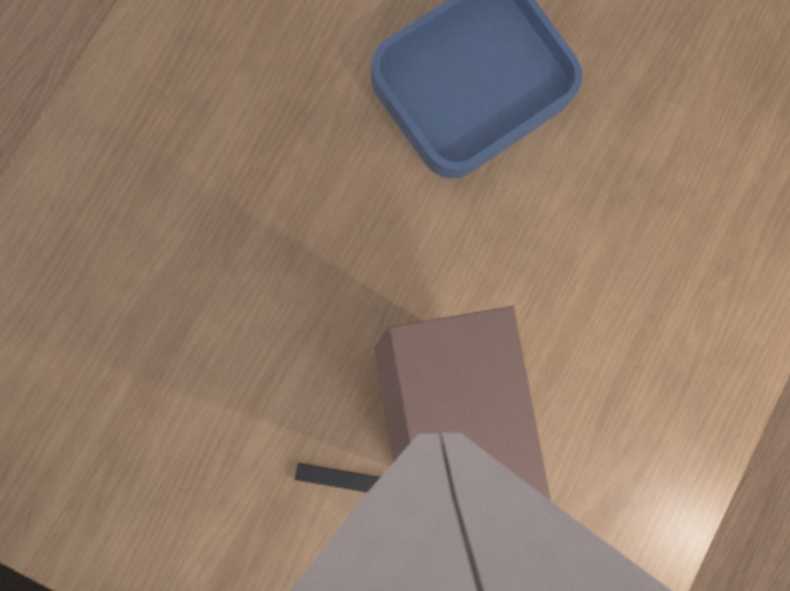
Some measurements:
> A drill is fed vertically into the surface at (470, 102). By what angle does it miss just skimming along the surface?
90°.
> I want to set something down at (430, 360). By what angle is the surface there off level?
0°.
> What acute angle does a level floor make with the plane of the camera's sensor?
9°.
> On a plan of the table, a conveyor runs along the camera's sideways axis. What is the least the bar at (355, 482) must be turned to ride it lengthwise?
11°.
